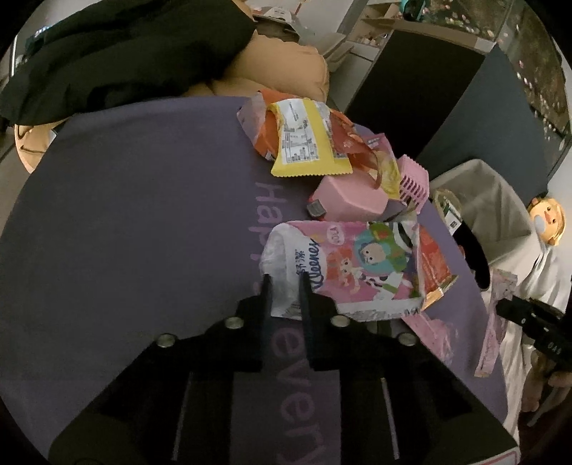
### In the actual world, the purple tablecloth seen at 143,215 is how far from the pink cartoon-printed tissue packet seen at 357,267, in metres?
Roughly 0.151 m

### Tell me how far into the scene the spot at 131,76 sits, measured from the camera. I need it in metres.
Roughly 0.186 m

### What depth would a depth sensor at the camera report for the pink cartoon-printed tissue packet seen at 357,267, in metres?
Roughly 0.131 m

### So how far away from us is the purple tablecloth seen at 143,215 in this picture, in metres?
Roughly 0.135 m

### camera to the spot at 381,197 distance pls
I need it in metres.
Roughly 0.178 m

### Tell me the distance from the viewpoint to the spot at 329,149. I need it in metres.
Roughly 0.172 m

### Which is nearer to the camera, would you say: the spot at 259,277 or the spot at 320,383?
The spot at 320,383

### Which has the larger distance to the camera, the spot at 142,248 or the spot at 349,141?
The spot at 349,141

